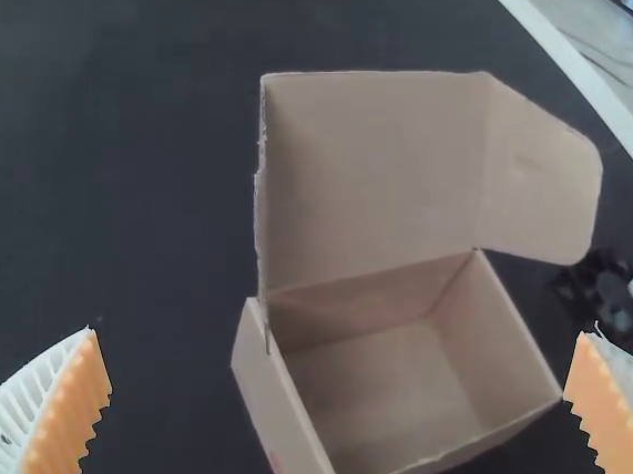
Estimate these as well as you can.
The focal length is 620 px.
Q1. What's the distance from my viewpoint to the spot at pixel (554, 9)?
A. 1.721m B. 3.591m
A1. B

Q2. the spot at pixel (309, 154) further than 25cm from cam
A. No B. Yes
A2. B

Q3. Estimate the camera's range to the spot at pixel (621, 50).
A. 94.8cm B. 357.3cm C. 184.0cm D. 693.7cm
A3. B

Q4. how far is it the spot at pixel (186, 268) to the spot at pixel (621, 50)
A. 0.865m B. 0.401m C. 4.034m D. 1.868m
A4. C

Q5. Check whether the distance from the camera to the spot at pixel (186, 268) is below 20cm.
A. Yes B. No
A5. B

